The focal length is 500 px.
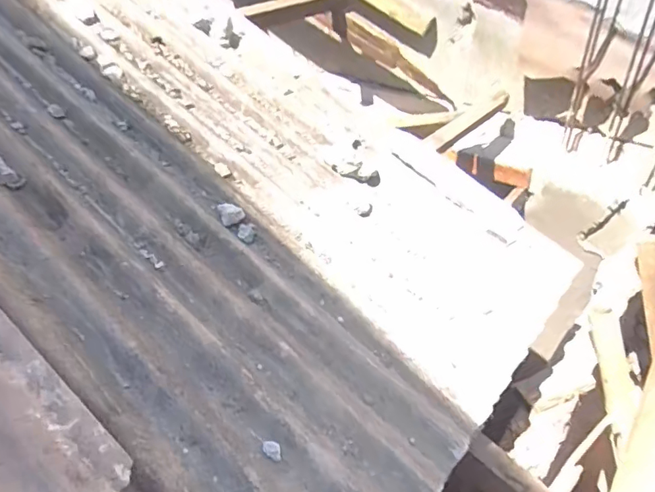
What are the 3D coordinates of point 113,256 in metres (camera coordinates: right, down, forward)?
(-0.321, 0.015, 0.744)

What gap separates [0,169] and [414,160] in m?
0.785

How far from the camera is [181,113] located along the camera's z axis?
1.008 m

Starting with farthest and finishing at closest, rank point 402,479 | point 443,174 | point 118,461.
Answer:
point 443,174
point 402,479
point 118,461

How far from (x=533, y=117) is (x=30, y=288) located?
1.480m

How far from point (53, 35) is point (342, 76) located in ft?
3.843

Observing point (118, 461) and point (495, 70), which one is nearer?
point (118, 461)

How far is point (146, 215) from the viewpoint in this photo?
0.800 metres

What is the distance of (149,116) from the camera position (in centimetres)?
98.6

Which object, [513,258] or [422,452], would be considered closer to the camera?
[422,452]

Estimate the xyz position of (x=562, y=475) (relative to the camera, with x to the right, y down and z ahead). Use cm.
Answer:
(42.0, 40.9, 88.5)

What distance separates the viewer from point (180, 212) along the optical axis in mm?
834

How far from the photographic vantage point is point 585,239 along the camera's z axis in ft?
4.861

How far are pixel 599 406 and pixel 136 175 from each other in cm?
102.2

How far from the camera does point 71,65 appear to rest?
100.0 cm

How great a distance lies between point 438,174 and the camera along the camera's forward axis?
108.4 cm

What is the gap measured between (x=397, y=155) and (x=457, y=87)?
31.26 inches

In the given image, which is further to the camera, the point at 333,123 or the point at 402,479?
the point at 333,123

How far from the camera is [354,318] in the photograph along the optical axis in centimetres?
78.9

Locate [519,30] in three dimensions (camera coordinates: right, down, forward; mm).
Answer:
(598, -671, 1543)

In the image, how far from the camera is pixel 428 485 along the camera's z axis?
2.065 feet

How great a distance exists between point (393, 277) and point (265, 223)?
9.60 inches

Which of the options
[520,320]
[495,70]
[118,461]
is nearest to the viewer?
[118,461]
